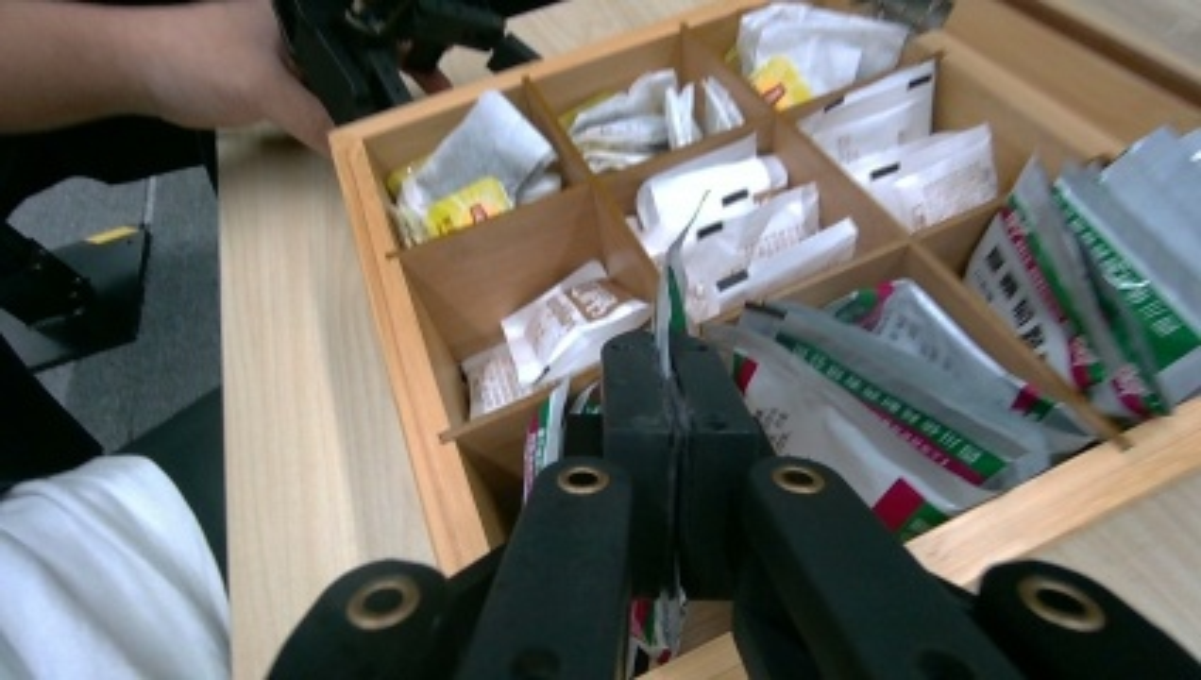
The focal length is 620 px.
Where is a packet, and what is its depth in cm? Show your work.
Location: (562, 330)
Edge pixels: (517, 362), (625, 290)
Apparent span = sqrt((625 - 517)**2 + (362 - 290)**2) = 130 px
True span ~ 4.3 cm
Depth = focal length * true span / apparent span = 620 * 4.3 / 130 = 20.5 cm
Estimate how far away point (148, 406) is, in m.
1.028
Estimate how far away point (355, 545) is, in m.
0.219
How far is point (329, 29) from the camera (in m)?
0.269
